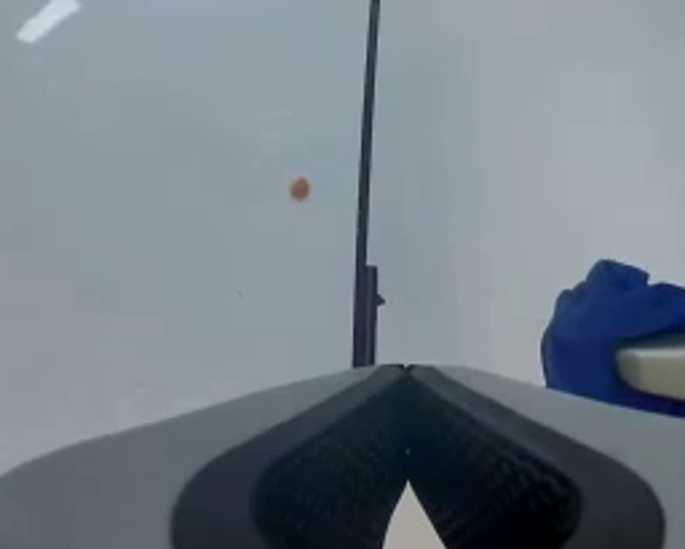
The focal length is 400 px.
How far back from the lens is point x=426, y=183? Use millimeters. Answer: 1036 millimeters.
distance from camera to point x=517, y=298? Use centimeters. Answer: Around 102.8 centimeters.
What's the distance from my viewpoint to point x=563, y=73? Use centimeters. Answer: 97.9 centimeters or so.
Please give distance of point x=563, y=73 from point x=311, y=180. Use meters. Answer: Roughly 0.898 meters.
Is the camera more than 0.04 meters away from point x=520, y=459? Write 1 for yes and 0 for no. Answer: 1
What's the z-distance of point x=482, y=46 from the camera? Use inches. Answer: Estimated at 39.4 inches.
